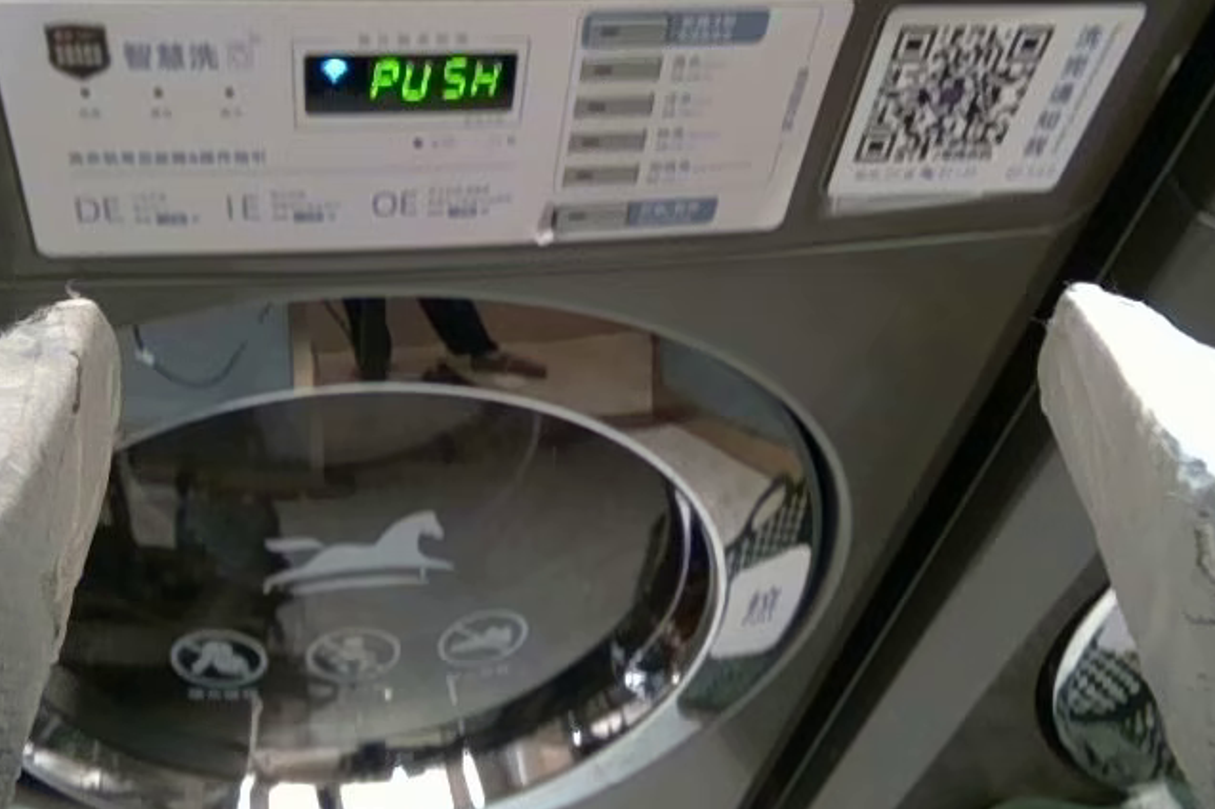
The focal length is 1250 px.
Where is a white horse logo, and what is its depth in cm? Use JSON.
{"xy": [353, 563], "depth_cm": 65.5}
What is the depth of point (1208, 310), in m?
0.570
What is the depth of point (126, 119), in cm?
41.2
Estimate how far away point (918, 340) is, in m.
0.576
